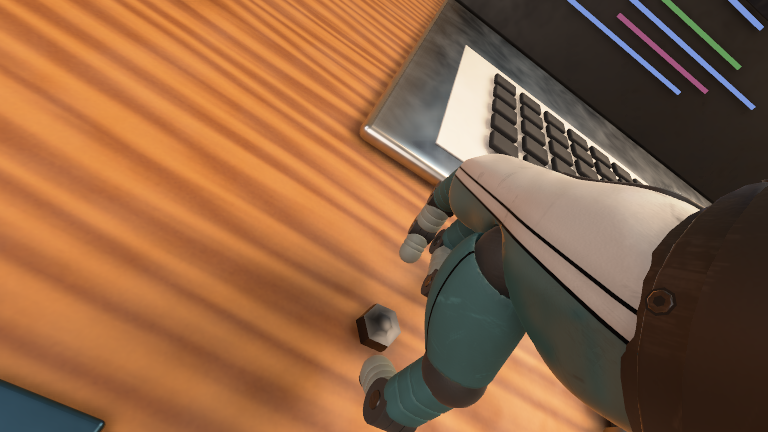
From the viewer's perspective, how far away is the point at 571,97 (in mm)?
712

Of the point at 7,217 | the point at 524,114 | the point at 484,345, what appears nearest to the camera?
the point at 484,345

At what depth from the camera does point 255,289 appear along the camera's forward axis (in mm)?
179

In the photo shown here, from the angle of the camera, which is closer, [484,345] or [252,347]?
[484,345]

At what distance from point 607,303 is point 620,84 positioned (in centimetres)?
87.0

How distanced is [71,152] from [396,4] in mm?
528

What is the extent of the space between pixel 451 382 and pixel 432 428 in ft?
0.36

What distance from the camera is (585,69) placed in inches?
27.68

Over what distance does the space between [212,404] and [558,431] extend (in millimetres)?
226

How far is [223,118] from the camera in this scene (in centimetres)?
23.3

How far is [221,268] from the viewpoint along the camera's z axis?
0.579 ft

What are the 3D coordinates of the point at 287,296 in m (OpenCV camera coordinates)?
(-0.056, 0.047, 0.186)

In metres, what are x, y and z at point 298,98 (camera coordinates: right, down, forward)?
(-0.076, -0.105, 0.286)

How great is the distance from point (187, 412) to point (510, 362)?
0.679ft

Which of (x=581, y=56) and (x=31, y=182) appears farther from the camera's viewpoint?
(x=581, y=56)

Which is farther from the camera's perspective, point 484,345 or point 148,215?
point 148,215

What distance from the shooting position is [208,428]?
138mm

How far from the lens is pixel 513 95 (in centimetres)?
49.4

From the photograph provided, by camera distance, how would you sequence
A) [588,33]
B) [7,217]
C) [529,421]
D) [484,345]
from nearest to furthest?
[484,345] → [7,217] → [529,421] → [588,33]

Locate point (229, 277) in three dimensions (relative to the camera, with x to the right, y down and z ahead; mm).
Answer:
(-85, 34, 176)

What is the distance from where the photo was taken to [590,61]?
69.4 cm

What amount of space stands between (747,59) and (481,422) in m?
0.93

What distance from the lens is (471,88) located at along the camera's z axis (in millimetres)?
443
